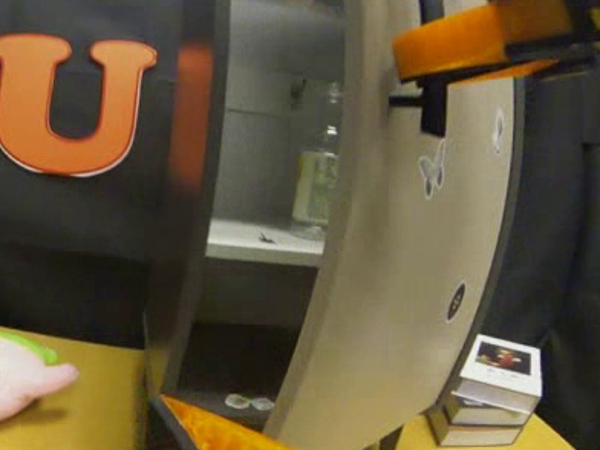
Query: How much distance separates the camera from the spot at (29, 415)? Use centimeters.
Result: 55.3 cm
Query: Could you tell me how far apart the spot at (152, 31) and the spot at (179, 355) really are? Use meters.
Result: 0.699 m
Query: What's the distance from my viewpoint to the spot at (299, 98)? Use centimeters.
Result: 75.5 cm
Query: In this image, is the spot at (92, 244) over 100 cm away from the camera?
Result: No
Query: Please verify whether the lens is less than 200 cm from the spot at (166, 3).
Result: Yes
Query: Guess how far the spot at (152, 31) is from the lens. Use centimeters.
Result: 84.4 cm
